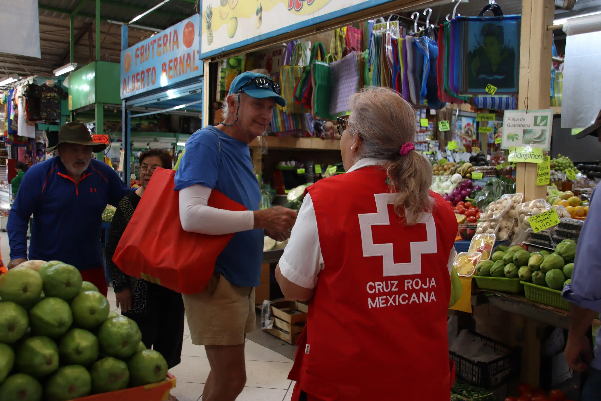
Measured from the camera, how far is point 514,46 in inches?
117

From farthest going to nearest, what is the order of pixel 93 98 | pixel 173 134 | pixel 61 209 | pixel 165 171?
pixel 173 134 > pixel 93 98 > pixel 61 209 > pixel 165 171

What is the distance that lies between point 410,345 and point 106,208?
5514 mm

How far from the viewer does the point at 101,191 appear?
2.97 m

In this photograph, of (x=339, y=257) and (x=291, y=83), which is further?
(x=291, y=83)

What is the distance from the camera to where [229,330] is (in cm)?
188

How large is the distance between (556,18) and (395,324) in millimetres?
8438

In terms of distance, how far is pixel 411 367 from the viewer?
1214 mm

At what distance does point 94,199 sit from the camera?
2.92m

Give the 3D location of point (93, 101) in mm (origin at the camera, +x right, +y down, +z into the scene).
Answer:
(-3199, -1538, 6922)

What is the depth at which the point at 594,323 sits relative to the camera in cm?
185

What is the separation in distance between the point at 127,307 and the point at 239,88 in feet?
4.79

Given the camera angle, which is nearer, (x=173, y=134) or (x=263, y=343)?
(x=263, y=343)

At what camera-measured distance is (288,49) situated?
14.0ft

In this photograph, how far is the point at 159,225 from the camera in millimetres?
1791

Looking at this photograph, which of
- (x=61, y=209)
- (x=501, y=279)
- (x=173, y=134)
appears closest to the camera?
(x=501, y=279)

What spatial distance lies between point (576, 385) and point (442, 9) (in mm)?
5662

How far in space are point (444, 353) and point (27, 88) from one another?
9912mm

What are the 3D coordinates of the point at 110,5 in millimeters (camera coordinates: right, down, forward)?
(-3980, -4072, 9344)

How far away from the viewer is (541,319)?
208 cm

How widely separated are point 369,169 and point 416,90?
2.54 metres

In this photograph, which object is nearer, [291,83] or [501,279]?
[501,279]

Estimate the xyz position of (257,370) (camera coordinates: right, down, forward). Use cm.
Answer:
(-34, 132, 346)
